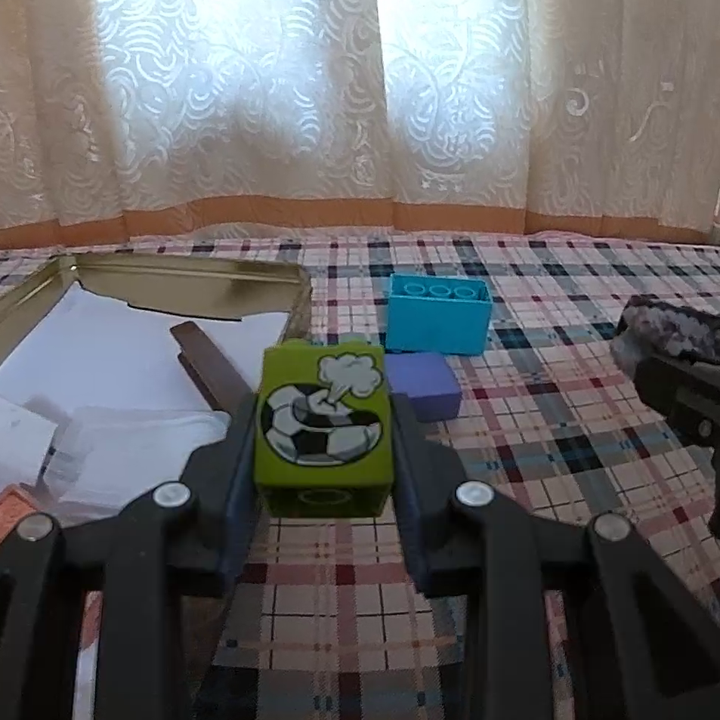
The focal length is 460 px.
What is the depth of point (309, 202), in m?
0.461
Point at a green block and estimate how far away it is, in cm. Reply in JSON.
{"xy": [325, 461], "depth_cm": 9.7}
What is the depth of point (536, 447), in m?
0.210
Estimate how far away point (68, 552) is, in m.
0.064
